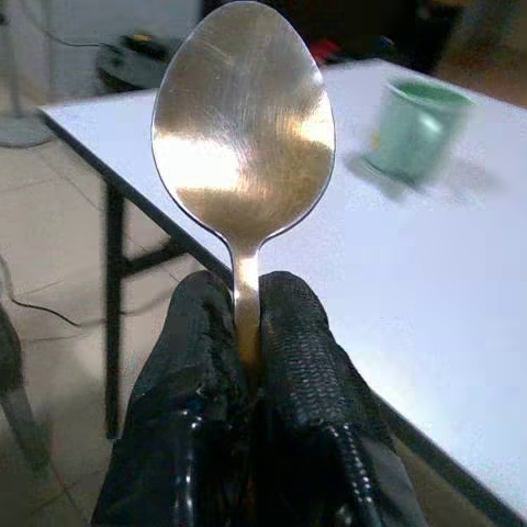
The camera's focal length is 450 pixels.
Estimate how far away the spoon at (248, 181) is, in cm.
11.7
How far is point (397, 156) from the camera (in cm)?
43.6
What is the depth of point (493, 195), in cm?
44.4
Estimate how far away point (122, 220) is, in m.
0.55
